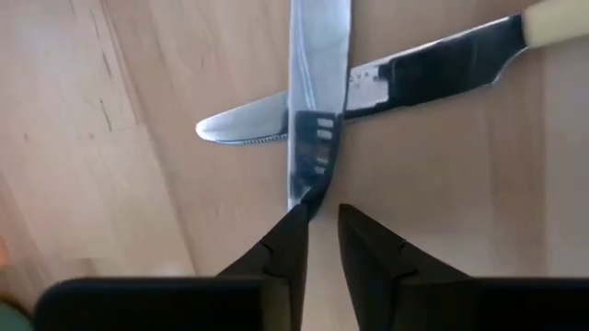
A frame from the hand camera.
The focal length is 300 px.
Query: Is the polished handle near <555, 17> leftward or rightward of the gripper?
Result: right
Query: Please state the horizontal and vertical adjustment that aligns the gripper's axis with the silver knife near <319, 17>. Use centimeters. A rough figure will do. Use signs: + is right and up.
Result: (+0, +7)
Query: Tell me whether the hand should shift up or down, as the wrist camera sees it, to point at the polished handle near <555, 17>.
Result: up
